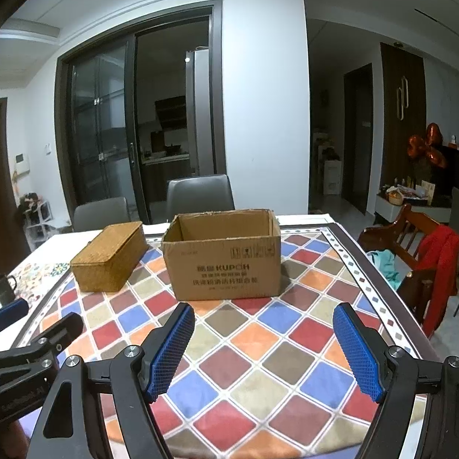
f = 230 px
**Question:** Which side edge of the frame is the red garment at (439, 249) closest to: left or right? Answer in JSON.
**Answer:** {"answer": "right"}

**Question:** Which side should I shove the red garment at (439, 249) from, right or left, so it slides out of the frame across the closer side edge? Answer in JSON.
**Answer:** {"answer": "left"}

